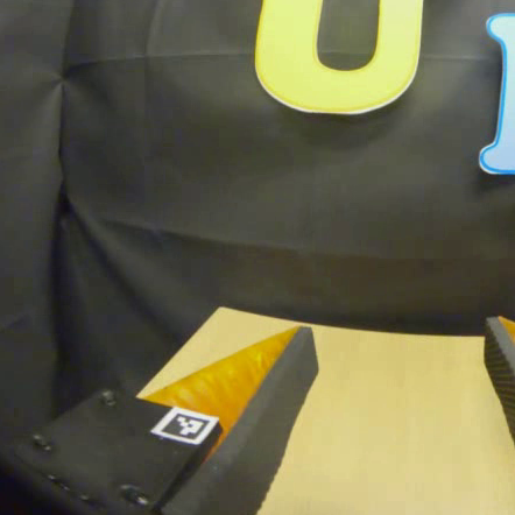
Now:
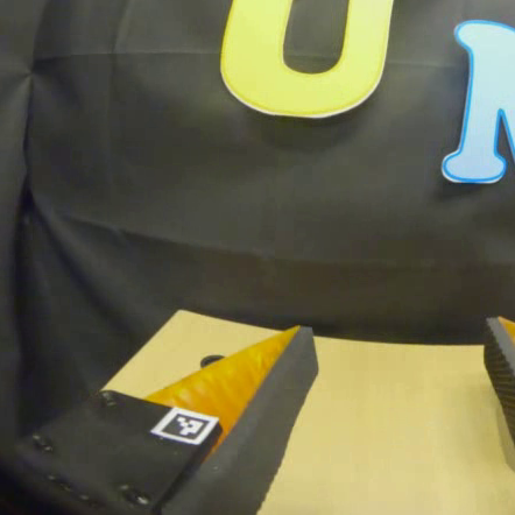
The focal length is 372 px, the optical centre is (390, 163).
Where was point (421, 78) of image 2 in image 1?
[455, 72]
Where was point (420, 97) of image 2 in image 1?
[454, 90]
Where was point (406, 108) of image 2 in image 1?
[441, 102]
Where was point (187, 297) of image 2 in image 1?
[228, 296]
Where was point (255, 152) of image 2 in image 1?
[294, 149]
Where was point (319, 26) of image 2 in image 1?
[351, 23]
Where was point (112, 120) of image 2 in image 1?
[147, 123]
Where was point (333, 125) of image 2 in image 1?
[370, 121]
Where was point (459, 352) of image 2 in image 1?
hidden
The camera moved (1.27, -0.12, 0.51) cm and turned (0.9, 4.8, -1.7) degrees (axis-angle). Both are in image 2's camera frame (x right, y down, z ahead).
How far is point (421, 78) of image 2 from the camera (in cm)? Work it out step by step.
Same point in image 1: (455, 72)
Lens distortion: too large to triangulate
Depth: about 62.5 cm
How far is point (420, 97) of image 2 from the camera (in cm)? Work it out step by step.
Same point in image 1: (454, 90)
Lens distortion: too large to triangulate
Depth: about 62.7 cm
